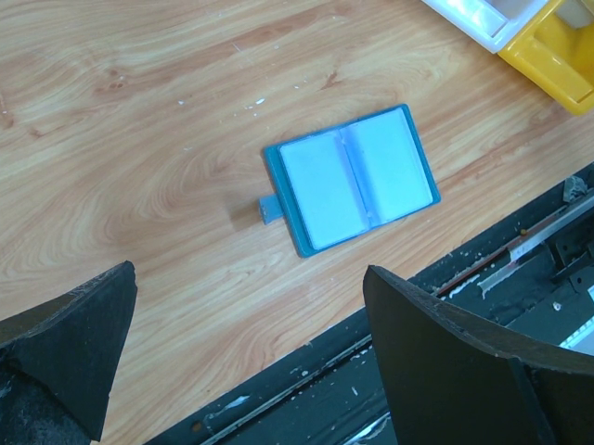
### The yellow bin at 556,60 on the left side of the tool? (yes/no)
no

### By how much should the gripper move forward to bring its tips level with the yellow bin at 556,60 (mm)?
294

